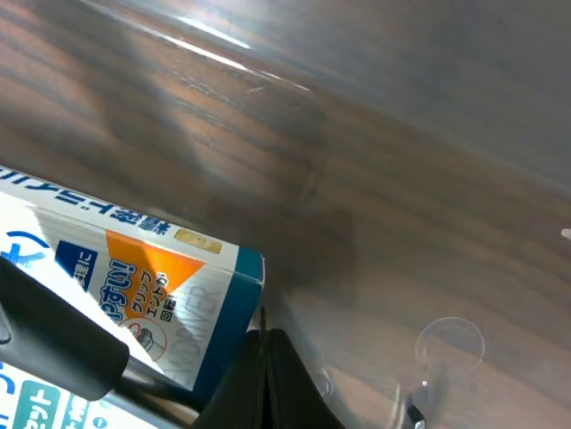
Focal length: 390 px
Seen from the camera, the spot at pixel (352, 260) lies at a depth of 11.4 centimetres.
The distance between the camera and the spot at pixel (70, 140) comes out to 10.4 centimetres.
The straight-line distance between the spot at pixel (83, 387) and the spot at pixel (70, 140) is 6.6 centimetres.
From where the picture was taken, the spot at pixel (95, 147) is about 10.5 centimetres away.
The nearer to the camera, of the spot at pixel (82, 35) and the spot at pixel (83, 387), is the spot at pixel (83, 387).
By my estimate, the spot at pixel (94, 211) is 8.9 centimetres from the camera.
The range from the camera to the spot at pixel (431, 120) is 10.8 centimetres.
